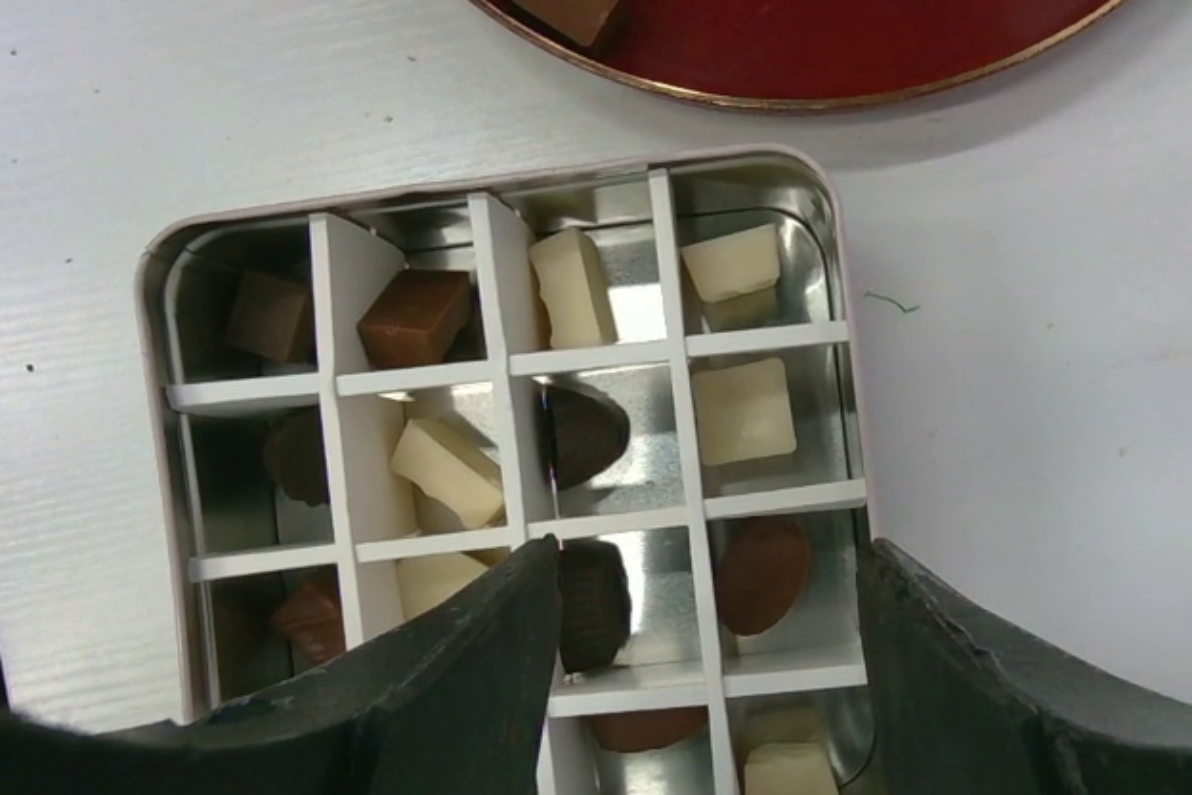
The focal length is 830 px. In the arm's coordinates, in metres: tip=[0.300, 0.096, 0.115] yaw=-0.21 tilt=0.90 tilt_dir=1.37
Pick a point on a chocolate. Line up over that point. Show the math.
Chocolate: at (417, 316)
Going straight down, the gripper lands at: (712, 529)
Offset right in the image ≈ -0.082 m
Offset up in the image ≈ 0.057 m
Image right, in the arm's axes = (cos(yaw), sin(yaw)) = (cos(-0.21), sin(-0.21)) = (0.978, -0.208)
Image up, in the arm's axes = (-sin(yaw), cos(yaw)) = (0.208, 0.978)
Move = offset right * image right + offset up * image up = -0.082 * (0.978, -0.208) + 0.057 * (0.208, 0.978) = (-0.068, 0.073) m
Goal = tip + move = (0.300, 0.096) + (-0.068, 0.073) = (0.232, 0.169) m
Length of the move = sqrt((-0.068)^2 + 0.073^2) = 0.100 m
Lined up before the move (within 0.02 m)? 0.100 >= 0.02, so no
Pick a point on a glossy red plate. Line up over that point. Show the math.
Glossy red plate: at (782, 56)
Going straight down, the gripper lands at: (712, 529)
Offset right in the image ≈ 0.021 m
Offset up in the image ≈ 0.142 m
Image right, in the arm's axes = (cos(yaw), sin(yaw)) = (cos(-0.21), sin(-0.21)) = (0.978, -0.208)
Image up, in the arm's axes = (-sin(yaw), cos(yaw)) = (0.208, 0.978)
Move = offset right * image right + offset up * image up = 0.021 * (0.978, -0.208) + 0.142 * (0.208, 0.978) = (0.050, 0.135) m
Goal = tip + move = (0.300, 0.096) + (0.050, 0.135) = (0.350, 0.231) m
Length of the move = sqrt(0.050^2 + 0.135^2) = 0.144 m
Lined up before the move (within 0.02 m)? 0.144 >= 0.02, so no
